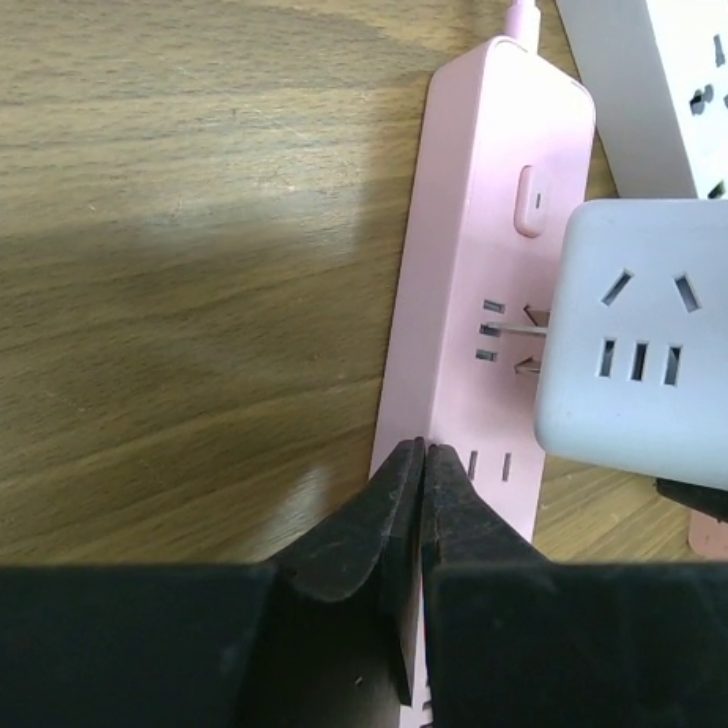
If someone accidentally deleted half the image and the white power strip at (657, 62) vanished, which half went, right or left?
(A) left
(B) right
B
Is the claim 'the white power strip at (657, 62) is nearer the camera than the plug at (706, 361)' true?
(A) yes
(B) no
B
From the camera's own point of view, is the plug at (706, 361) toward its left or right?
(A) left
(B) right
B
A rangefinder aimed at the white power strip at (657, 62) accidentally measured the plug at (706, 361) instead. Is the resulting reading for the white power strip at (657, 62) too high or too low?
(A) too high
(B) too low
B
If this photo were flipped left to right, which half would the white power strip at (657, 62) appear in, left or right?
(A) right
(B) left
B
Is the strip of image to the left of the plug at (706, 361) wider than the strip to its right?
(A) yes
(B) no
A
